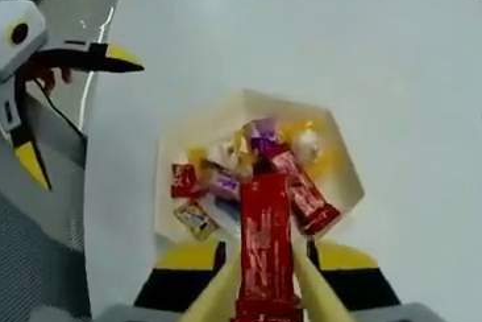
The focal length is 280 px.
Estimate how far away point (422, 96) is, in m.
0.377
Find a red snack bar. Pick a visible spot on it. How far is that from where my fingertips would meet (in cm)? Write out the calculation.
Where the fingertips would meet: at (291, 234), depth ≈ 12.8 cm
Red snack bar: at (315, 214), depth ≈ 24.6 cm
Ahead = object depth - fingertip depth = 24.6 - 12.8 = 11.8 cm
Right of the fingertips ≈ 3.2 cm
Down from the fingertips ≈ 3.1 cm
Straight-line distance = sqrt(ahead^2 + right^2 + down^2) = sqrt(11.8^2 + 3.2^2 + 3.1^2) = 12.6 cm
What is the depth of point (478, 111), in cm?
35.2
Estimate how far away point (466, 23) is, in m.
0.566
